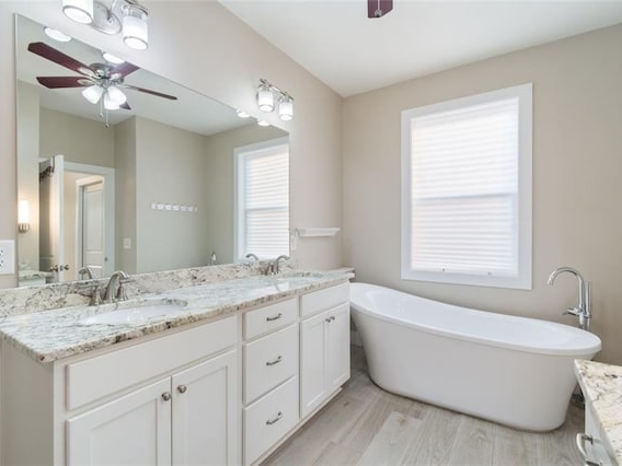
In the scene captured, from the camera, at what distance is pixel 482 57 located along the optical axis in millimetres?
2681

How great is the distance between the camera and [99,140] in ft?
5.03

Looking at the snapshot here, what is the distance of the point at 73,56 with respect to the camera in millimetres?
1388

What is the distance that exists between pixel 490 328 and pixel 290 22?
9.17 feet

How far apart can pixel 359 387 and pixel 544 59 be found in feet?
9.80

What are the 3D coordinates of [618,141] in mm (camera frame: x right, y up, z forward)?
(2199, 655, 2245)

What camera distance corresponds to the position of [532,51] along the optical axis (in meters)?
2.52

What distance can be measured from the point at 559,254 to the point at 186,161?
2.80m

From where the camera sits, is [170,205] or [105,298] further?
[170,205]

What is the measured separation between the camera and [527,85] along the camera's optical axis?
253cm

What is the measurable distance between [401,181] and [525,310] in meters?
1.53

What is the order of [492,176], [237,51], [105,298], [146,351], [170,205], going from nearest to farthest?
[146,351] < [105,298] < [170,205] < [237,51] < [492,176]

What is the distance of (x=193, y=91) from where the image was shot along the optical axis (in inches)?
75.0

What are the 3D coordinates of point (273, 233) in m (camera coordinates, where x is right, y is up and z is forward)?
(-0.31, 0.00, 2.54)

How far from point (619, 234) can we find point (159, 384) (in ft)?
9.89

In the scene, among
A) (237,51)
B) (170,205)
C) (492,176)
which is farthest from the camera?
(492,176)

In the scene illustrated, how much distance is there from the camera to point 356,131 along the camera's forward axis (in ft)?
11.2

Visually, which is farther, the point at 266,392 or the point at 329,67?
the point at 329,67

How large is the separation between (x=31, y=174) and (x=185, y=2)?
1299 mm

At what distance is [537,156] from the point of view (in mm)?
2508

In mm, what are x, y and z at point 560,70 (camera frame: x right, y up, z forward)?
(1927, 1258, 2427)

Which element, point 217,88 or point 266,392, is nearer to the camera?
point 266,392

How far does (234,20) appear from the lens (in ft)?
7.16
